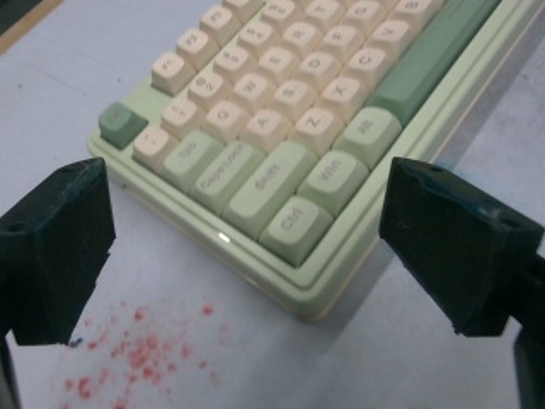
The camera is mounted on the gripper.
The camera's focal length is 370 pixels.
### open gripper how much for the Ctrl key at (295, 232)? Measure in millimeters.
16 mm

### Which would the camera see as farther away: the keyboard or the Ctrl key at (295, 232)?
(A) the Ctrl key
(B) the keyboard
(B)

